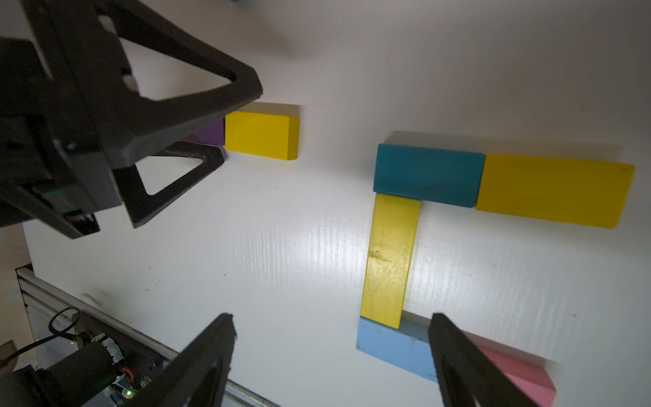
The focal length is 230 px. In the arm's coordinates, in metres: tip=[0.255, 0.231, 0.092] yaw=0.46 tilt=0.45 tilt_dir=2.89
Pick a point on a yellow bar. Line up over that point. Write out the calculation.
Yellow bar: pixel (388, 260)
Spot straight below the gripper: (365, 258)
Offset right in the image ≈ 0.016 m
Offset up in the image ≈ 0.001 m
Image right, in the arm's axes = (cos(yaw), sin(yaw)) = (cos(0.46), sin(0.46)) = (0.896, 0.444)
Image up, in the arm's axes = (-sin(yaw), cos(yaw)) = (-0.444, 0.896)
Move = offset right · image right + offset up · image up = 0.016 · (0.896, 0.444) + 0.001 · (-0.444, 0.896) = (0.014, 0.008) m
New position = tip + move = (0.255, 0.231) + (0.014, 0.008) = (0.269, 0.239) m
Length of the move = √(0.014² + 0.008²) = 0.016 m
Lined up before the move (within 0.02 m)? 0.016 < 0.02, so yes
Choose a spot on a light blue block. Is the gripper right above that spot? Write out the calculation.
Light blue block: pixel (391, 344)
Spot straight below the gripper: (365, 258)
Offset right in the image ≈ 0.022 m
Offset up in the image ≈ -0.058 m
Image right, in the arm's axes = (cos(yaw), sin(yaw)) = (cos(0.46), sin(0.46)) = (0.896, 0.444)
Image up, in the arm's axes = (-sin(yaw), cos(yaw)) = (-0.444, 0.896)
Move = offset right · image right + offset up · image up = 0.022 · (0.896, 0.444) + (-0.058) · (-0.444, 0.896) = (0.045, -0.042) m
New position = tip + move = (0.255, 0.231) + (0.045, -0.042) = (0.300, 0.189) m
Length of the move = √(0.045² + (-0.042)²) = 0.062 m
Lined up (within 0.02 m)? 0.062 ≥ 0.02, so no
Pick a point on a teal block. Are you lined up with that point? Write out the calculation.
Teal block: pixel (426, 174)
Spot straight below the gripper: (365, 258)
Offset right in the image ≈ 0.036 m
Offset up in the image ≈ 0.057 m
Image right, in the arm's axes = (cos(yaw), sin(yaw)) = (cos(0.46), sin(0.46)) = (0.896, 0.444)
Image up, in the arm's axes = (-sin(yaw), cos(yaw)) = (-0.444, 0.896)
Move = offset right · image right + offset up · image up = 0.036 · (0.896, 0.444) + 0.057 · (-0.444, 0.896) = (0.007, 0.067) m
New position = tip + move = (0.255, 0.231) + (0.007, 0.067) = (0.262, 0.298) m
Length of the move = √(0.007² + 0.067²) = 0.067 m
Lined up (within 0.02 m)? 0.067 ≥ 0.02, so no
